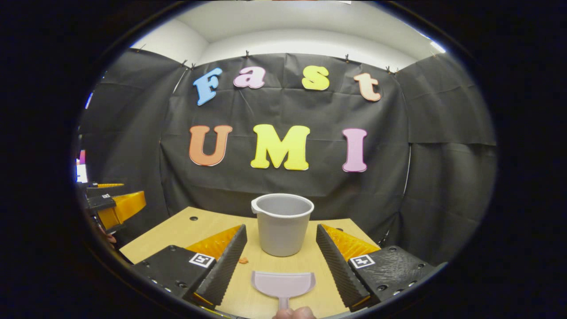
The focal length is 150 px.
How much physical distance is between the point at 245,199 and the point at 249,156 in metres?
0.296

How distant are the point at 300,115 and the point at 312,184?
450mm

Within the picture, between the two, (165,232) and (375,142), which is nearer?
(165,232)

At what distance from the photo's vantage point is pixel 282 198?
0.567m

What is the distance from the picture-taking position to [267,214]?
1.397ft

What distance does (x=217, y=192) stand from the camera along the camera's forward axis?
86.0 cm

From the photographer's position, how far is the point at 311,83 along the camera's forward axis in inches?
28.86

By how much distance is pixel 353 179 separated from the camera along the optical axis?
2.608 feet

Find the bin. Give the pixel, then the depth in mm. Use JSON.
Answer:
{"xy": [283, 223], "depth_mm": 426}

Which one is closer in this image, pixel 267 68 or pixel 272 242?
pixel 272 242

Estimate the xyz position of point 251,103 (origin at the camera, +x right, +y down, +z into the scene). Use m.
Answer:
(-0.171, -0.481, 0.788)

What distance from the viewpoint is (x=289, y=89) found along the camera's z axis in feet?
2.470

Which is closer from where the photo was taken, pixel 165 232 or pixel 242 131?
pixel 165 232

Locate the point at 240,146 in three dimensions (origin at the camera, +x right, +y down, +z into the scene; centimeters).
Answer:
(-23.3, -17.8, 82.6)

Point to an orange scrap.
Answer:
[242, 260]

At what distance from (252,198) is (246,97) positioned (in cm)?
71.4

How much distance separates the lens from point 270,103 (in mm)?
780

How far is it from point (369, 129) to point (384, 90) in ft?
1.340

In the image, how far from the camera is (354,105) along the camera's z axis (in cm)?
72.5

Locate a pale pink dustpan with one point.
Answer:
[283,282]
